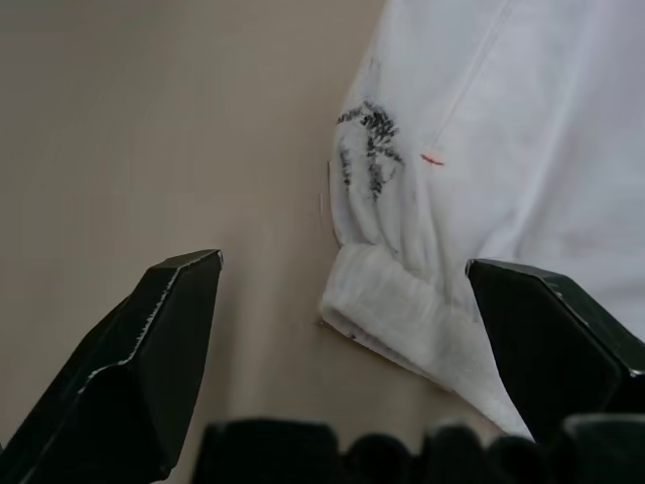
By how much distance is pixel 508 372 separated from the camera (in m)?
0.08

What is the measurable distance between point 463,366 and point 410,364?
1.5cm

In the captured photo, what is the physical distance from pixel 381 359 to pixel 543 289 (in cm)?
6.3

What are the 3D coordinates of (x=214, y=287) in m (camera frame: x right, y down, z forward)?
(-0.026, 0.012, 0.098)

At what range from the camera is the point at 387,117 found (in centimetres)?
12.0

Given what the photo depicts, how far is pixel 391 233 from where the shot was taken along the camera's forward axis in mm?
112

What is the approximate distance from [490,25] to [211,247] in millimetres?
122

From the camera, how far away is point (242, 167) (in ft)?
0.43

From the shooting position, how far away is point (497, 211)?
0.12 m

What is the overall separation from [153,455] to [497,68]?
5.92 inches

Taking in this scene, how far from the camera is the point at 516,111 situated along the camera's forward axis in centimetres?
14.0

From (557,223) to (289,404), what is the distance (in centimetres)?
10.1

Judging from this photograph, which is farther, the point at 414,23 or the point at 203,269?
the point at 414,23

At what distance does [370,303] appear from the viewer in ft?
0.38

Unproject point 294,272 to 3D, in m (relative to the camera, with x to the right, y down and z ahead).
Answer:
(-0.007, 0.010, 0.125)

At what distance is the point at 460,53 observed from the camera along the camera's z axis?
130 millimetres

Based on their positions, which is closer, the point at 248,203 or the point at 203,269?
the point at 203,269

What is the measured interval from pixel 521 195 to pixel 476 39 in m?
0.06

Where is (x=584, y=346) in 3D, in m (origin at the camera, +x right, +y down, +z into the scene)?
(0.042, 0.017, 0.062)

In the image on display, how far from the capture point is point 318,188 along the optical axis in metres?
0.13
